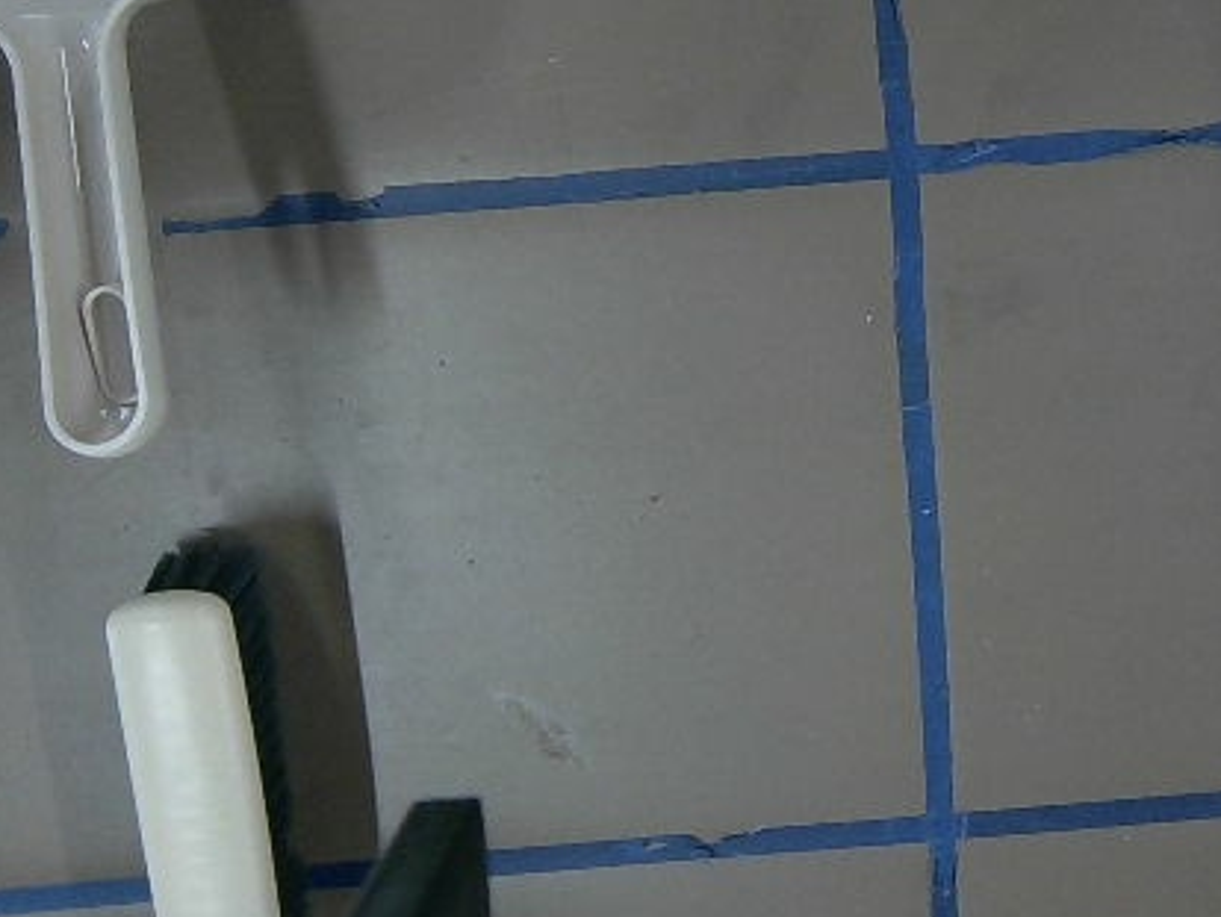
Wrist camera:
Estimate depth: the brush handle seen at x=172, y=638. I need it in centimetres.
42.3 cm.
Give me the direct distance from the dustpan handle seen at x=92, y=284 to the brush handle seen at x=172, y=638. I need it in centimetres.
11.3 cm.
